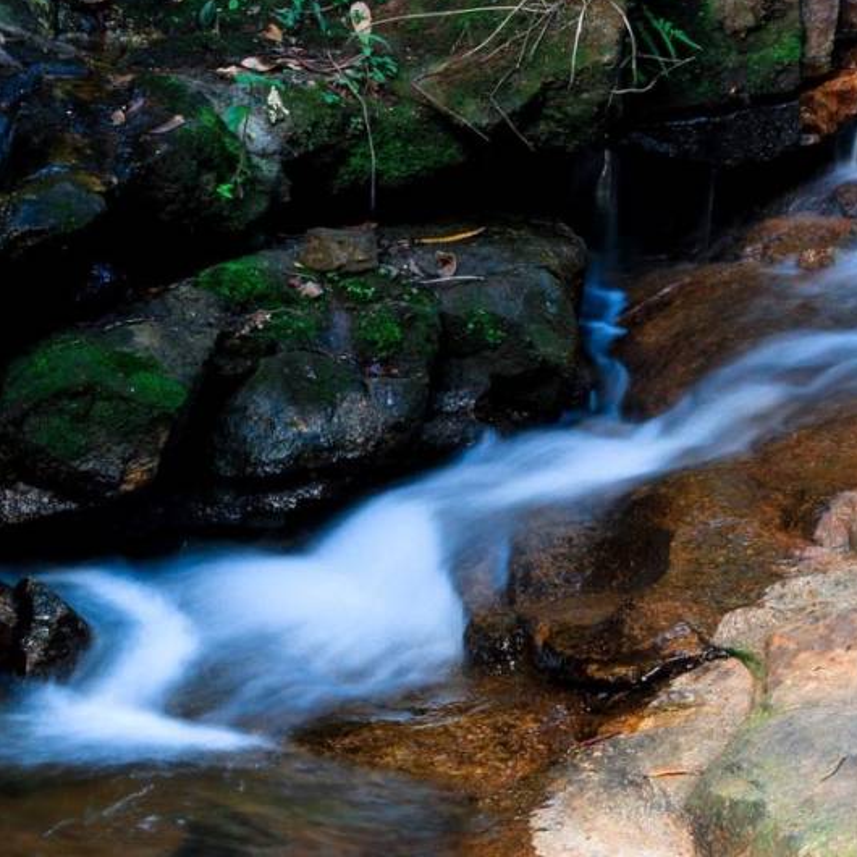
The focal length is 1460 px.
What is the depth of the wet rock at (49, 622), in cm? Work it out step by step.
Edge pixels: (34, 579), (34, 677)
Real span: about 38.8 cm
Apparent span = 677 - 579 = 98 px
Distance = focal length * real span / apparent span = 1460 * 38.8 / 98 = 578.0 cm
